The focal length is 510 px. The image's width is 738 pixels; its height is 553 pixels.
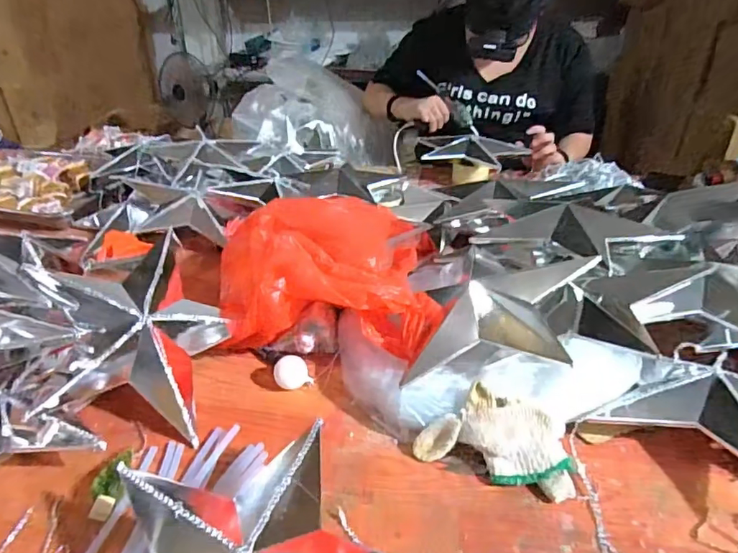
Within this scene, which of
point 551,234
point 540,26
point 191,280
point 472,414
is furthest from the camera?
point 540,26

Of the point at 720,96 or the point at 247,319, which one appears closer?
the point at 247,319

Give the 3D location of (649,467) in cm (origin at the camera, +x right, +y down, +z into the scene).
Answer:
(27.5, 18.9, 52.5)

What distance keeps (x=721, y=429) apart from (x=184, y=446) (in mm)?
533

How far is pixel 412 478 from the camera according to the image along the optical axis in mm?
501

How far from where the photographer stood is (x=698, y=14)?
46.46 inches

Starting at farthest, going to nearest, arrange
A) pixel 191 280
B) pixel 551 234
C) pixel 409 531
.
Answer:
pixel 191 280 → pixel 551 234 → pixel 409 531

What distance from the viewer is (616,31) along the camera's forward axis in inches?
50.61

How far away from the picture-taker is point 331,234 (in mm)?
665

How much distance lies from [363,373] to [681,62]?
1.155m

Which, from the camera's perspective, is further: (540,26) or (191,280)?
(540,26)

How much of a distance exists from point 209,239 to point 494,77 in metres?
0.867

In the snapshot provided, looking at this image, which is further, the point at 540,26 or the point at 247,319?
the point at 540,26

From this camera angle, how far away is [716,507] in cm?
48.6

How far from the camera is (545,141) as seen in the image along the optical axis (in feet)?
3.979

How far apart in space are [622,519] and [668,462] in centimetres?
10.0

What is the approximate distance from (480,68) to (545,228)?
81.5 cm

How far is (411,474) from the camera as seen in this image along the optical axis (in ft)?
1.657

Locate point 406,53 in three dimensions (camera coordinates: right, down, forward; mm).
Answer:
(105, -643, 1484)

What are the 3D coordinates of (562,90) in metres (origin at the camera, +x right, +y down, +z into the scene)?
(0.496, -0.480, 1.359)

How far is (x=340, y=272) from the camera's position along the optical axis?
2.045ft

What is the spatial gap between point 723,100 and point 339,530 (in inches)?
48.63

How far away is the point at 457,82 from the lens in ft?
4.641
